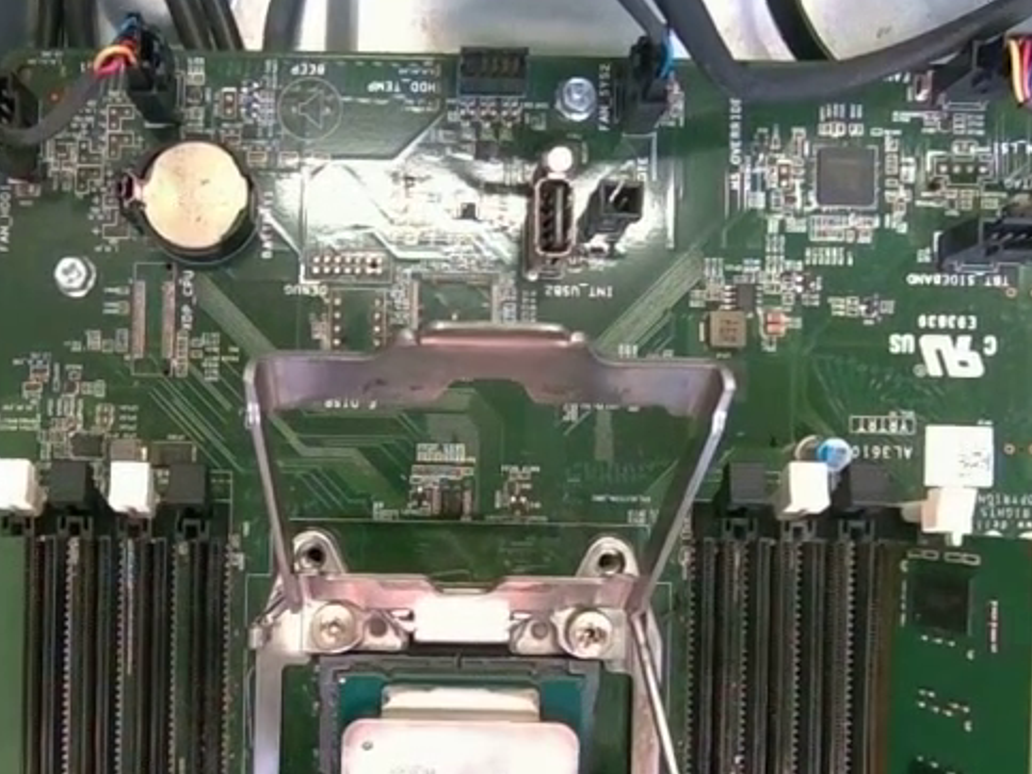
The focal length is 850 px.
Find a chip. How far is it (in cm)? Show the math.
Location: (847, 169)
Edge pixels: (815, 178), (877, 178)
Size in the image = 877 - 815 = 62 px
Real size ~ 1.2 cm
Distance = focal length * real size / size in the image = 850 * 1.2 / 62 = 16.5 cm
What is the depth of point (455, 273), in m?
0.160
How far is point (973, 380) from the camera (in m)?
0.159
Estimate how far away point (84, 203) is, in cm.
16.0
